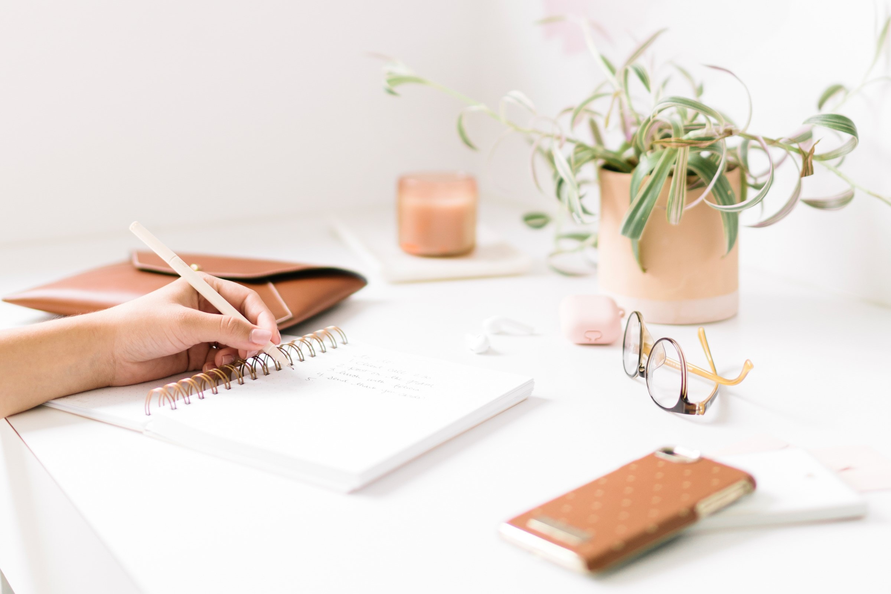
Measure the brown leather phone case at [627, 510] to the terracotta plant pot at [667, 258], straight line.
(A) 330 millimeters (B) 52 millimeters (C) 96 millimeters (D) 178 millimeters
A

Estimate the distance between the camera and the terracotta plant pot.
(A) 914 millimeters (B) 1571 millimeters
A

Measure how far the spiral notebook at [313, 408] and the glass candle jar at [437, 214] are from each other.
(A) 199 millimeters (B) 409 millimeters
B

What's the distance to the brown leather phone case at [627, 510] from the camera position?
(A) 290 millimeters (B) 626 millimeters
B

